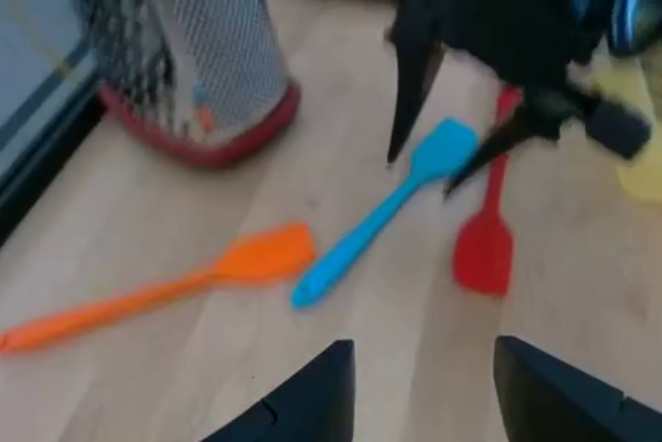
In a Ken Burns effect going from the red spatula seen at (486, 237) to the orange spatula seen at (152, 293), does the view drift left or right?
Left
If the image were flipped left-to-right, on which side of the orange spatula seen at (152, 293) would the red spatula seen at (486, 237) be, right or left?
Left
